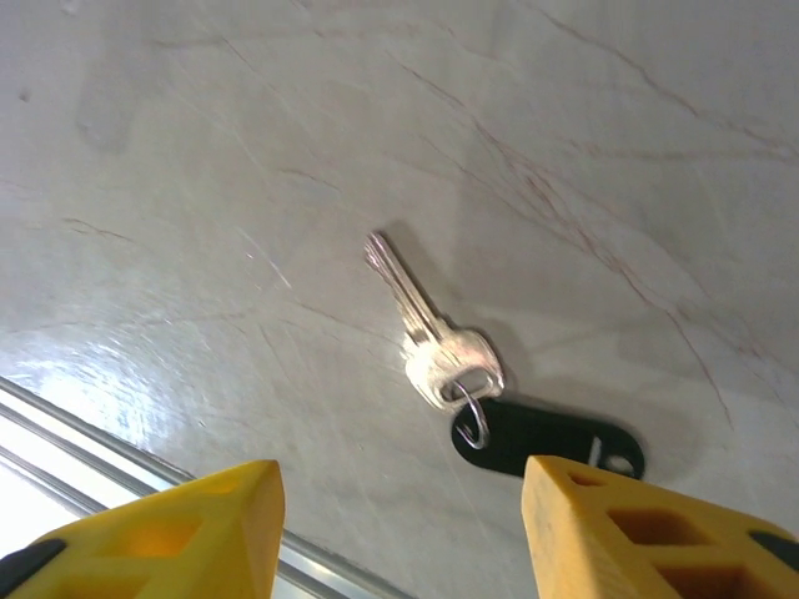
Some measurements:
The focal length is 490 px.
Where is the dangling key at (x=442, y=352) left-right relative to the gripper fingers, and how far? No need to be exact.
1 cm right
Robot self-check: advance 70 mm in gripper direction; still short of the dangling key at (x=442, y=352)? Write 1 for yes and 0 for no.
0
